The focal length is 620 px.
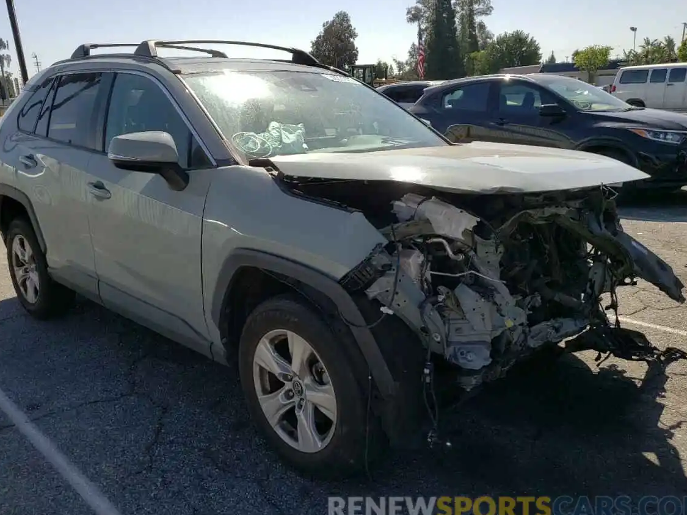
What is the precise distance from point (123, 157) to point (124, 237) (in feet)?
2.25

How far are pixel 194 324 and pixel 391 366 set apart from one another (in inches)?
48.3

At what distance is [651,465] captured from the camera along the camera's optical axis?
287 cm

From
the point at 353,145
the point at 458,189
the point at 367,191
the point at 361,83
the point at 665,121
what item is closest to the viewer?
the point at 458,189

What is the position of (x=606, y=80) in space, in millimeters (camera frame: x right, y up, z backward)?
(20826, 14029, -49123)

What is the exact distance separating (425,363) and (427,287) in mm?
309

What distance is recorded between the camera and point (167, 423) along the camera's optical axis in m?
3.34

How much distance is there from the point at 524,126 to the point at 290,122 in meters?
6.33

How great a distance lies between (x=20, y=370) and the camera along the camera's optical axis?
13.3ft

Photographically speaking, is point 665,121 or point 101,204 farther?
point 665,121

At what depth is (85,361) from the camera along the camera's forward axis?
4.15m

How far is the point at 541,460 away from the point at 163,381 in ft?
7.32

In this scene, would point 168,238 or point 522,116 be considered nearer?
point 168,238

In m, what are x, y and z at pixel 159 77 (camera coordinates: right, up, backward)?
(-1.02, 1.00, -3.42)

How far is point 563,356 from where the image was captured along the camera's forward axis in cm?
400

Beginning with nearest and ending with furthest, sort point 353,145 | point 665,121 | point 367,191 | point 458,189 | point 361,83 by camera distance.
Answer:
1. point 458,189
2. point 367,191
3. point 353,145
4. point 361,83
5. point 665,121

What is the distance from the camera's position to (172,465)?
9.73 ft

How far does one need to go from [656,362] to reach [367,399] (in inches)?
82.9

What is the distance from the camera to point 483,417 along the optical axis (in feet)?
10.9

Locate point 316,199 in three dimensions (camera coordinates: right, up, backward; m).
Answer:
(-0.11, 0.25, -2.63)

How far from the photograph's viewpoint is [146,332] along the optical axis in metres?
4.56

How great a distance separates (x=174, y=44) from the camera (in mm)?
4144

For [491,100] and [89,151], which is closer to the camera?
[89,151]
